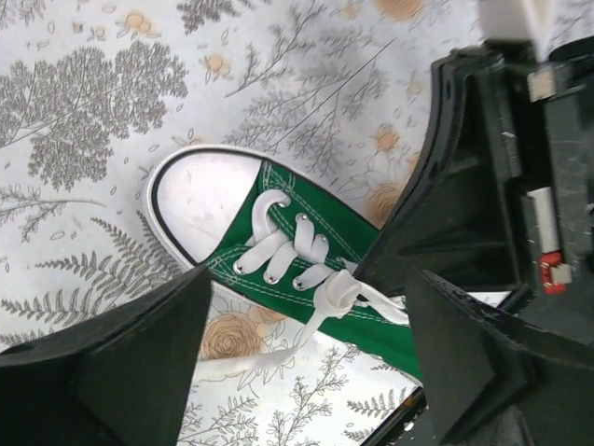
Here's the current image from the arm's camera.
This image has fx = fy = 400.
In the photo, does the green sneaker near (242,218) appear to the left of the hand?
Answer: yes
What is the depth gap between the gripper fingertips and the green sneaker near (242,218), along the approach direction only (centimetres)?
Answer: 7 cm or so.
